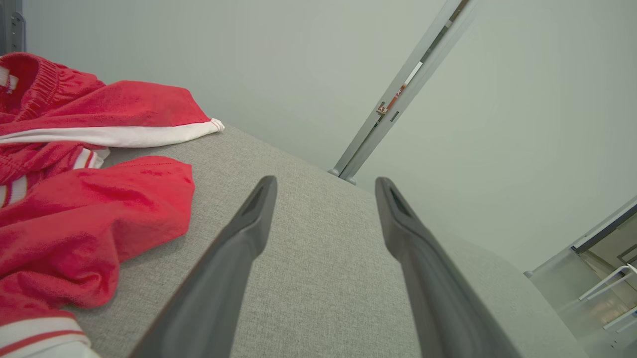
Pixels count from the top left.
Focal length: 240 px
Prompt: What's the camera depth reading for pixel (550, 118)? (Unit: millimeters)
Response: Pixel (550, 118) sits about 695 mm away.

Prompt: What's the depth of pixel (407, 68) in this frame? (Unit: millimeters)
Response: Pixel (407, 68) sits about 643 mm away.

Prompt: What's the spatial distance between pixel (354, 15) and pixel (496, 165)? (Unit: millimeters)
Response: 639 mm or so.

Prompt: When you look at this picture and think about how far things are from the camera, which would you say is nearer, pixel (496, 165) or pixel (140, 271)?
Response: Closer: pixel (140, 271)

